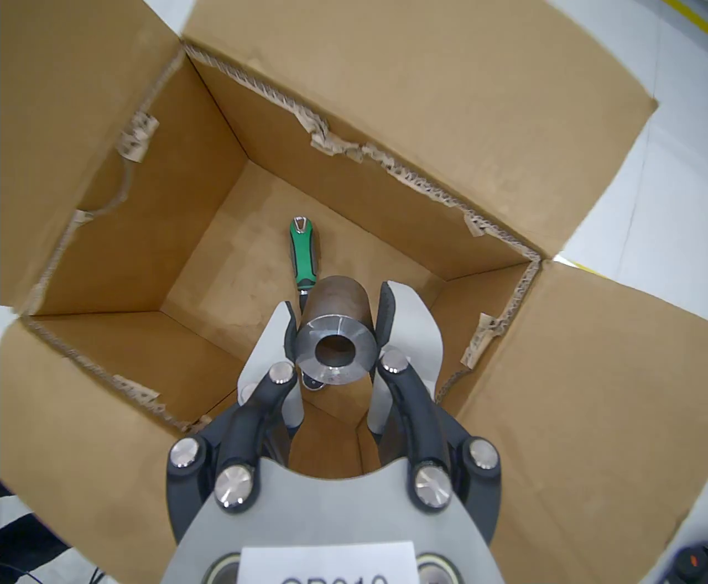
> distance camera the green-handled ratchet wrench seen at (x=303, y=254)
I need it in millimetres.
315 mm.
> Estimate the camera's range to the spot at pixel (x=131, y=362). I need it in millimetres.
215 mm.
> Tell me how far into the scene the spot at pixel (x=527, y=518) sits, measured from the camera. I need it in millimetres.
167 mm.
